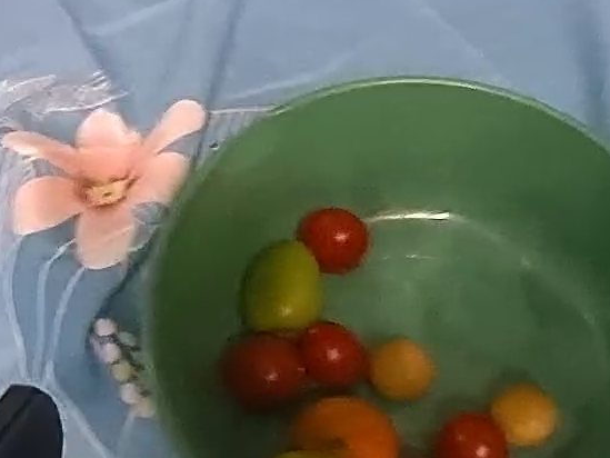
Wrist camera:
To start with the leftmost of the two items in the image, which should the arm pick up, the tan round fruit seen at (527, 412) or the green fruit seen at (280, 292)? the green fruit
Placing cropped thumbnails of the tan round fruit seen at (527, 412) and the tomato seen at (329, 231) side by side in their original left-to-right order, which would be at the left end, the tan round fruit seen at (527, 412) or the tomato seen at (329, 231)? the tomato
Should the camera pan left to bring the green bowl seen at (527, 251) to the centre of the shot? no
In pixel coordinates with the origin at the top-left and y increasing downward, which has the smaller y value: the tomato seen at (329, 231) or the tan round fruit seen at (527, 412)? the tomato
